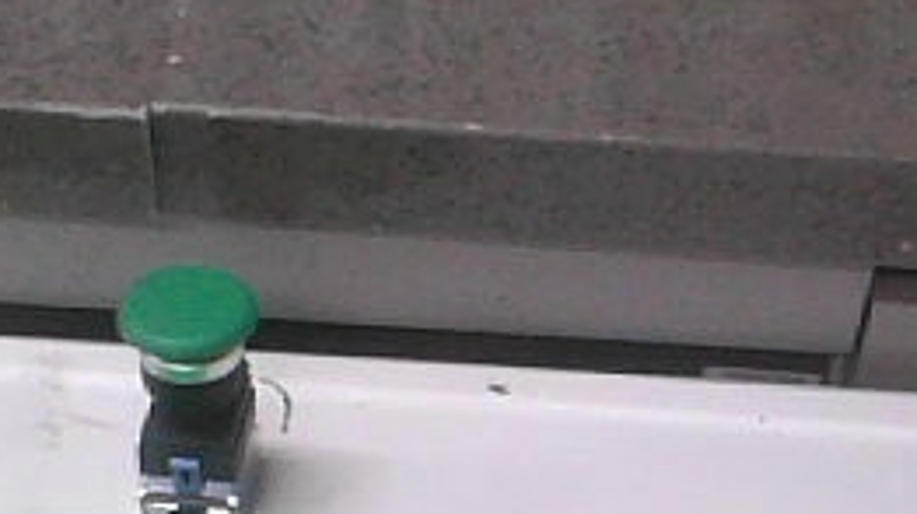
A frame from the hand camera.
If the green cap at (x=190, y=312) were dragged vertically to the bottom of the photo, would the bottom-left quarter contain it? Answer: Yes.
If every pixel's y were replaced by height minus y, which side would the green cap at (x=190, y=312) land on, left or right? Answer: Left.
